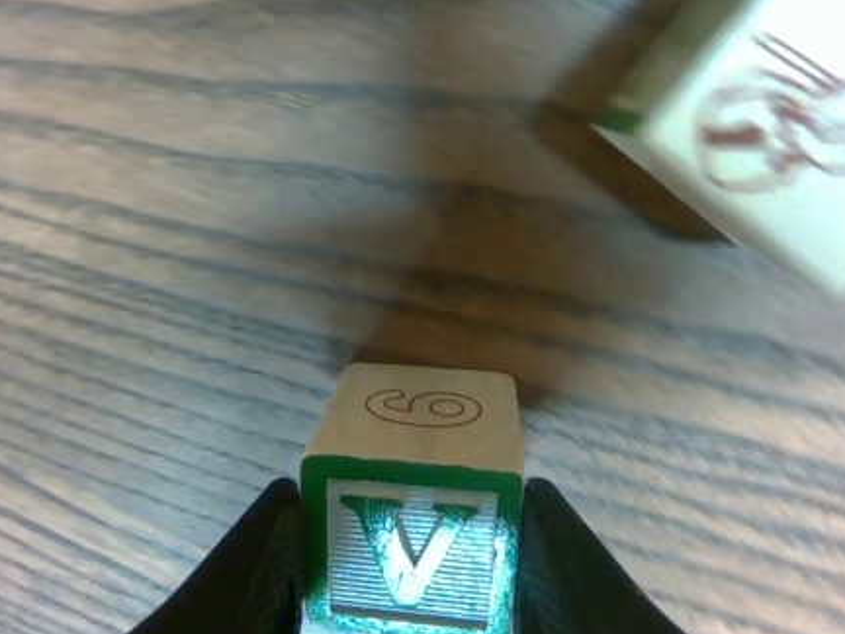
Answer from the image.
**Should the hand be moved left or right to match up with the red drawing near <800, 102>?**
Measured against the claw, the red drawing near <800, 102> lies right.

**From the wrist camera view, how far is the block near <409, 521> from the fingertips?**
The gap from the gripper tips to the block near <409, 521> is around 1.4 centimetres.

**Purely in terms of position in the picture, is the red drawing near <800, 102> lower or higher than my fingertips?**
The red drawing near <800, 102> is higher in the picture.

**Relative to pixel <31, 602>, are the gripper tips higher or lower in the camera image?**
In the camera image, the gripper tips appear higher than pixel <31, 602>.

